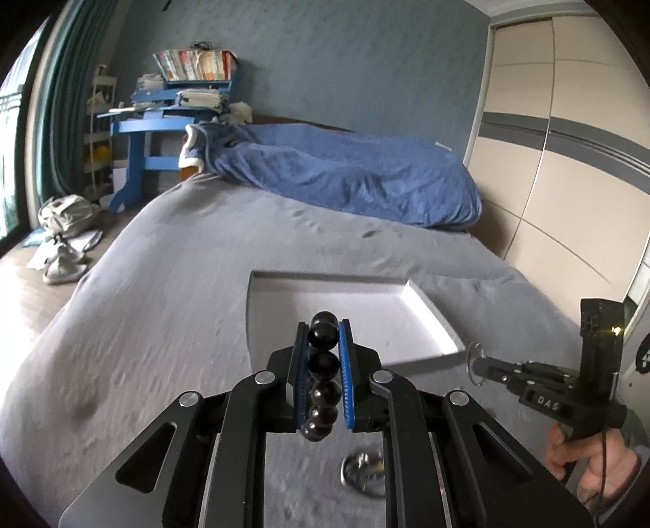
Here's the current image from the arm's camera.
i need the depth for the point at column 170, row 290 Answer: About 13 inches
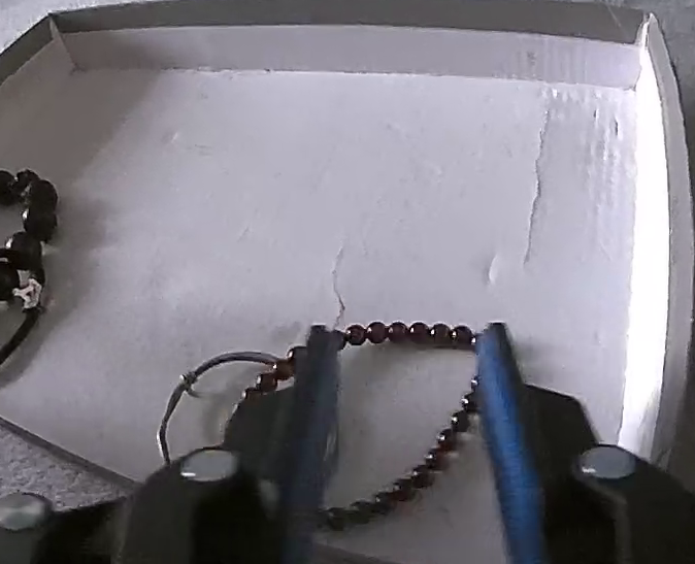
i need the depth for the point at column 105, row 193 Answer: About 9 inches
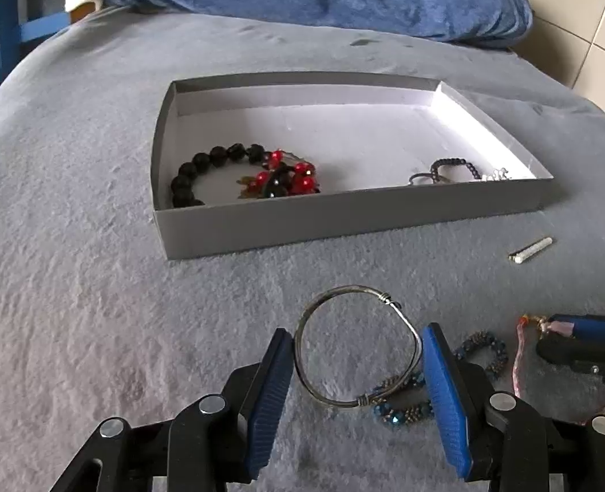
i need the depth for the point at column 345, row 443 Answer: About 5 inches
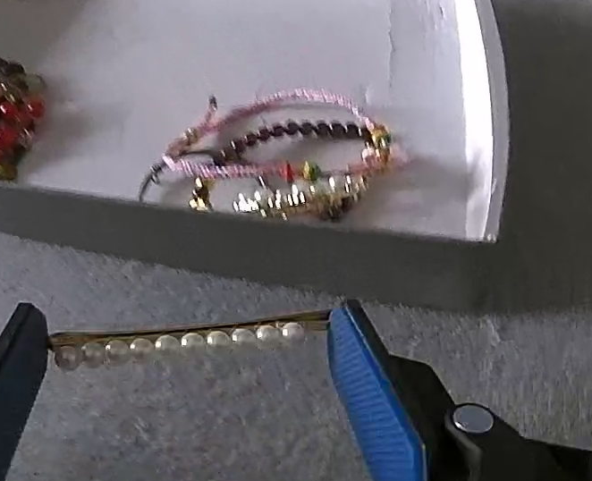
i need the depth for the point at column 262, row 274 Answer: About 7 inches
